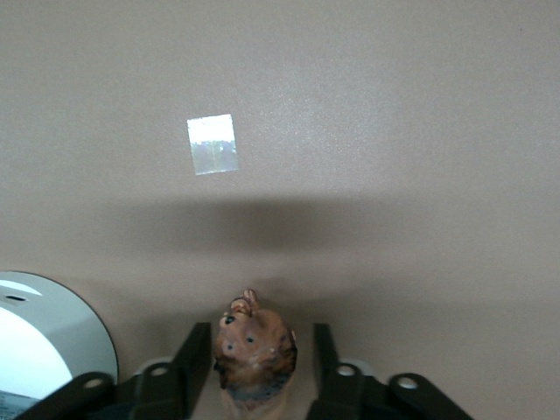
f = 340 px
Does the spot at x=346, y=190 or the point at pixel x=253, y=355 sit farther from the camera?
the spot at x=346, y=190
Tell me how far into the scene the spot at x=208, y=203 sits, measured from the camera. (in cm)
18.4 centimeters
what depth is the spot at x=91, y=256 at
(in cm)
18.6 centimeters
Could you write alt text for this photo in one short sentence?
A brown figurine sits between two black gripper fingers on a plain surface, with a shiny square patch and a round pale object nearby.
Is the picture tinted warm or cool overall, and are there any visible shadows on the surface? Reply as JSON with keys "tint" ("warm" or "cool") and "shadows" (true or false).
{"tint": "warm", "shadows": true}
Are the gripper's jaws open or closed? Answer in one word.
Open
